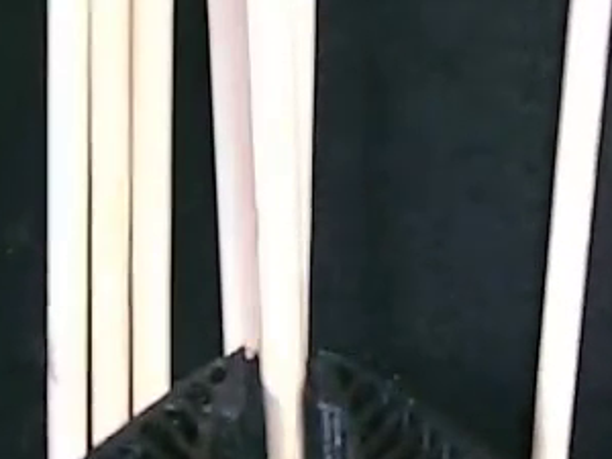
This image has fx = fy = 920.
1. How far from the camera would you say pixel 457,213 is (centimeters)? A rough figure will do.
14 centimeters.
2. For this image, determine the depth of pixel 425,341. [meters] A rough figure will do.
0.15 meters.
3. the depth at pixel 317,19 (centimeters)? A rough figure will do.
14 centimeters.
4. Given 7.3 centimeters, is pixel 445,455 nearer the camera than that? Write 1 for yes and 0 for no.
0
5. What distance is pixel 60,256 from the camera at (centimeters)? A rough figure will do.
14 centimeters.
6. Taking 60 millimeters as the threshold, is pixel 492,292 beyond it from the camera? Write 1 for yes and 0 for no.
1
